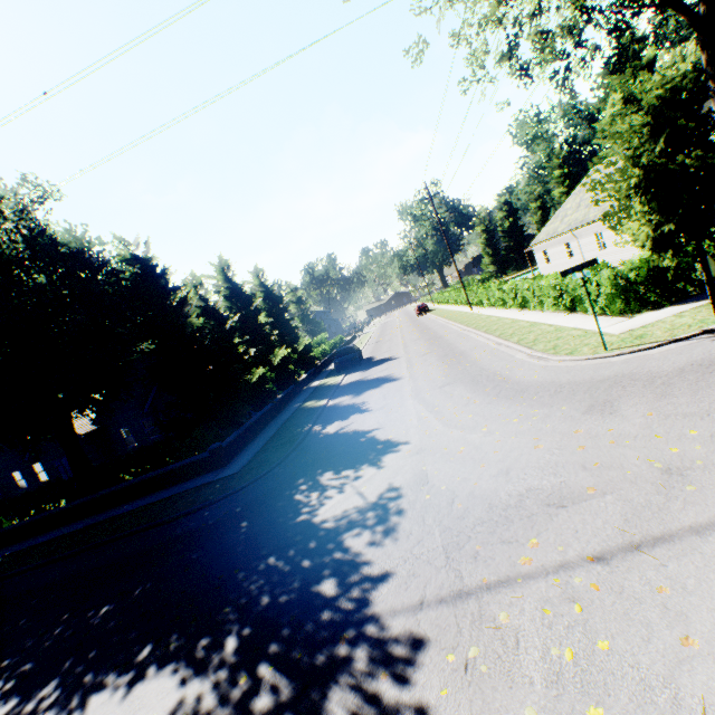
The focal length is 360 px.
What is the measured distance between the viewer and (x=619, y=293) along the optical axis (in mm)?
12016

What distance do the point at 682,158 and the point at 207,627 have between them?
1245cm

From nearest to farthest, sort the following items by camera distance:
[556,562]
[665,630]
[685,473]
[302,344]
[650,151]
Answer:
[665,630], [556,562], [685,473], [650,151], [302,344]

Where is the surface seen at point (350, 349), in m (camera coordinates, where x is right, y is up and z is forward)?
(-0.57, 0.65, 27.83)

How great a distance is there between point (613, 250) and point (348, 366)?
21414mm

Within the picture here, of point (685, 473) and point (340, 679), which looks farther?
point (685, 473)

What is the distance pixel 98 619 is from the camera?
275 inches

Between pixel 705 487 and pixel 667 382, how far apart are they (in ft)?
11.4

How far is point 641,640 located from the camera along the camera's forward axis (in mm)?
3105

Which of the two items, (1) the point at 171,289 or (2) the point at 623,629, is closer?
(2) the point at 623,629

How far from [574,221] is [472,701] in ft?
116

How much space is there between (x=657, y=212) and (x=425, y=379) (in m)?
9.04

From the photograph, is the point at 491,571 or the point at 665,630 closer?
the point at 665,630

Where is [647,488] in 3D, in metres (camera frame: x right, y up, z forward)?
(3.81, -1.73, 4.70)

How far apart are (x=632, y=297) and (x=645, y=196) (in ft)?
14.2

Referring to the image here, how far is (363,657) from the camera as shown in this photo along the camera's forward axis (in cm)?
399

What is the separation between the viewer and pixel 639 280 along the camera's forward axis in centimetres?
1145

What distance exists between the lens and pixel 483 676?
333 centimetres

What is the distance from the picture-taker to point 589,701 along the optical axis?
2857 mm

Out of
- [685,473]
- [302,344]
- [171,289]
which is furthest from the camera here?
[302,344]

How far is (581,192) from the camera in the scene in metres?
32.6

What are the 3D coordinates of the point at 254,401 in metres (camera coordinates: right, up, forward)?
(-5.84, -2.49, 20.20)

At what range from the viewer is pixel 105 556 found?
1009 centimetres
